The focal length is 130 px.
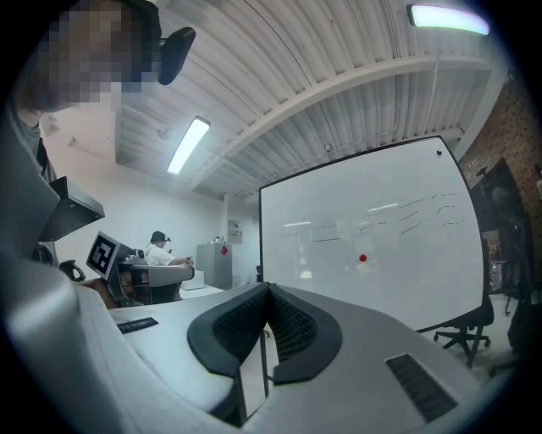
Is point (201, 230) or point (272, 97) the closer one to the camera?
point (272, 97)

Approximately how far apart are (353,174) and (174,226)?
3356 millimetres

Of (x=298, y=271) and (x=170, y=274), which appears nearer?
(x=170, y=274)

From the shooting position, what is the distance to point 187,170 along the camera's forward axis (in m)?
2.595

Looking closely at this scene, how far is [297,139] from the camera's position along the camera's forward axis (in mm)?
2064

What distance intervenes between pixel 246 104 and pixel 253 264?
3913 mm

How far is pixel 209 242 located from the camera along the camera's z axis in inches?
115.36

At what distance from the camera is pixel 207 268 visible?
243.8 centimetres

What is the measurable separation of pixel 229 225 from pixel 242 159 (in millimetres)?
1859

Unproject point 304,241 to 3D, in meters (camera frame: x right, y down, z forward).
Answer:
(0.194, 0.144, 0.712)

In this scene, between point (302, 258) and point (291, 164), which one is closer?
point (302, 258)

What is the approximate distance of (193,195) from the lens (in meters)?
3.085

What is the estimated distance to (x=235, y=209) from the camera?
380.8cm

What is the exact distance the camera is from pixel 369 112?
1.414 meters

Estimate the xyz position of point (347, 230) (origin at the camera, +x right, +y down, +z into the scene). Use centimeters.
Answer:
(39.7, 7.3, 60.0)

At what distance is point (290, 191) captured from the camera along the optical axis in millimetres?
840

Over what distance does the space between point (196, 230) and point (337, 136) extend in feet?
12.233
